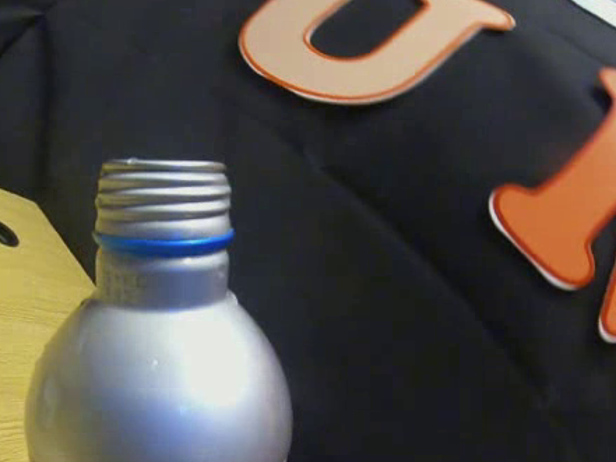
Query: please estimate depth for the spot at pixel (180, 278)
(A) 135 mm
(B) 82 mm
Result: (B) 82 mm
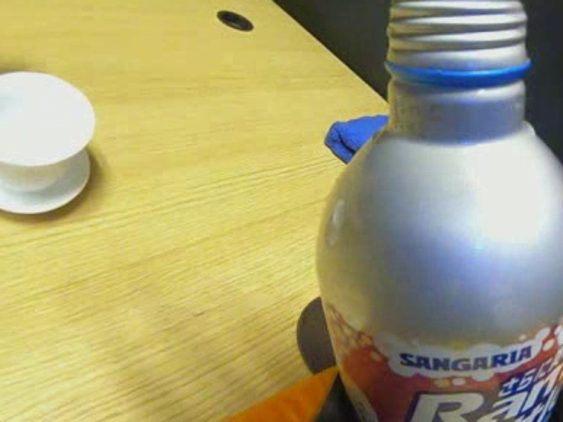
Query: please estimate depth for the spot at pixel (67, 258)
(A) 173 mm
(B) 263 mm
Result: (B) 263 mm
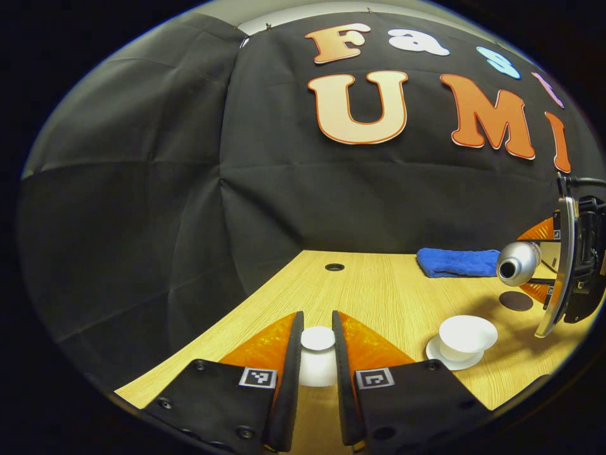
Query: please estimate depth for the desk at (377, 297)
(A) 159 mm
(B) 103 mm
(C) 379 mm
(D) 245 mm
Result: (C) 379 mm
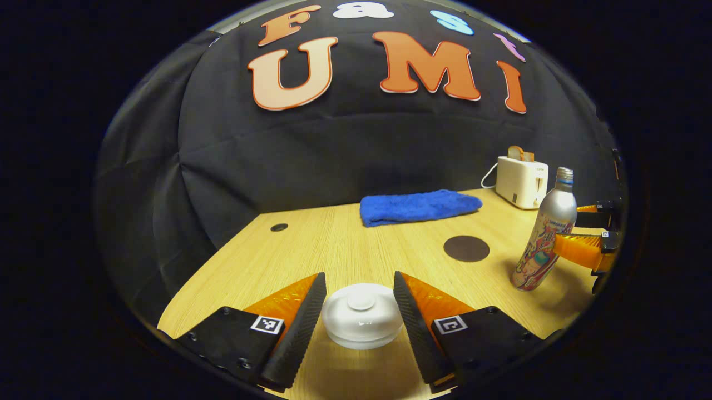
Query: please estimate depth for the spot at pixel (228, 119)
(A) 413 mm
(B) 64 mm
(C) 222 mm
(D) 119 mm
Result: (A) 413 mm
